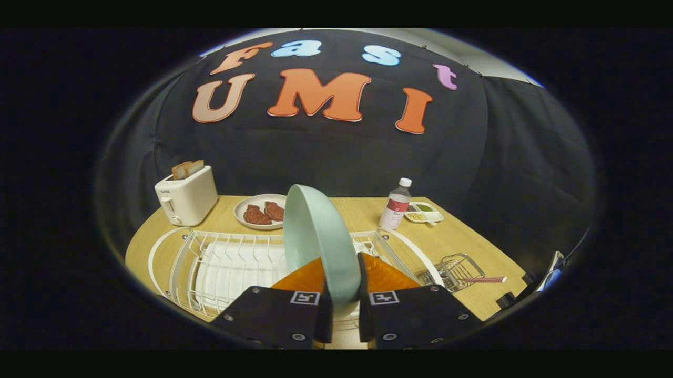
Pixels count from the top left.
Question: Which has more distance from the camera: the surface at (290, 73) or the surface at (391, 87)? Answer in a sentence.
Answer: Seen from the camera, of the surface at (391, 87) and the surface at (290, 73) the further one is the surface at (391, 87).

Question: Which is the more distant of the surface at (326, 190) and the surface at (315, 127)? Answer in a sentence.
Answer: Between the surface at (326, 190) and the surface at (315, 127), the greater distance from the camera belongs to the surface at (326, 190).

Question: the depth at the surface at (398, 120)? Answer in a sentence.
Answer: The distance between the lens and the surface at (398, 120) is 58.8 cm.

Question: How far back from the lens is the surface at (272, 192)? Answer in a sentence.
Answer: The surface at (272, 192) lies at roughly 65.0 cm from the camera.

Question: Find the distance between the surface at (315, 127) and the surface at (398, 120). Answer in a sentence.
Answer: The distance separating the surface at (315, 127) and the surface at (398, 120) is roughly 32.3 cm.

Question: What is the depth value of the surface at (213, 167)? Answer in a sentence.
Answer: Along the camera's viewing axis, the surface at (213, 167) is 54.7 cm out.

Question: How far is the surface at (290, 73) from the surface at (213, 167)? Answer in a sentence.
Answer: The surface at (290, 73) and the surface at (213, 167) sit about 50.5 cm from each other.

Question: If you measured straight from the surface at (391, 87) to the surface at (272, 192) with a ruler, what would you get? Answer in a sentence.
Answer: The Euclidean distance from the surface at (391, 87) to the surface at (272, 192) measures 67.3 cm.

